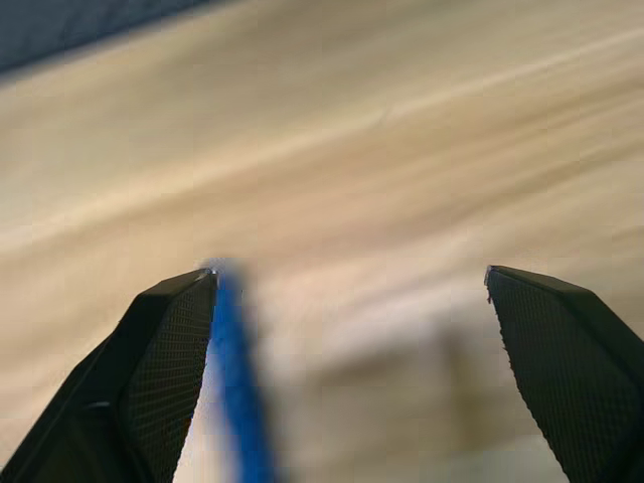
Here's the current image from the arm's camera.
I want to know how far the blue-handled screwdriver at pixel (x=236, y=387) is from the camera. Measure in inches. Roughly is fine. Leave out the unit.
6

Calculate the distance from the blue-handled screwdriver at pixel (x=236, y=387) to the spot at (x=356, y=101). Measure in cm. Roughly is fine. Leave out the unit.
14

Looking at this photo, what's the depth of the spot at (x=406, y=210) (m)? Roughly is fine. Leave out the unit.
0.16

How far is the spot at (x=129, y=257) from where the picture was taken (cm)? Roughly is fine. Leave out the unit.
18

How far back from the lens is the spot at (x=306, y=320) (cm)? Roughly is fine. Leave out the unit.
15

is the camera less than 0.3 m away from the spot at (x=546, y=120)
Yep.

